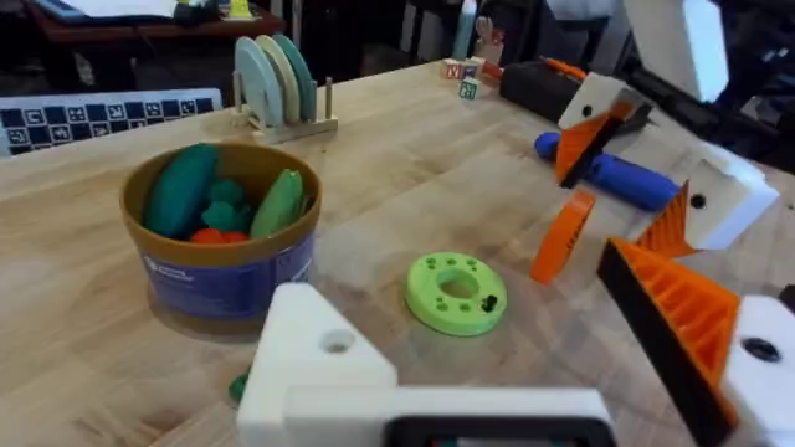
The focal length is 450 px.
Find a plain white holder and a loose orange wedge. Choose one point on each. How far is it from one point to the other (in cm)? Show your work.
Plain white holder: at (311, 360), depth ≈ 10.3 cm
Loose orange wedge: at (562, 236), depth ≈ 40.5 cm
Offset across the image ≈ 17.1 cm
Depth offset = 40.5 - 10.3 = 30.2 cm
Straight-line distance = sqrt(offset across the image^2 + depth offset^2) = sqrt(17.1^2 + 30.2^2) = 34.7 cm
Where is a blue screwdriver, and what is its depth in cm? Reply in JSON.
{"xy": [616, 174], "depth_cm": 59.2}
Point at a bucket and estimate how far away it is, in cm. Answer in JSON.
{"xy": [224, 268], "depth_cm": 28.4}
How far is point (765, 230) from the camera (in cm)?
59.4
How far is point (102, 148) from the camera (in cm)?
52.5
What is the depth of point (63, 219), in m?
0.419
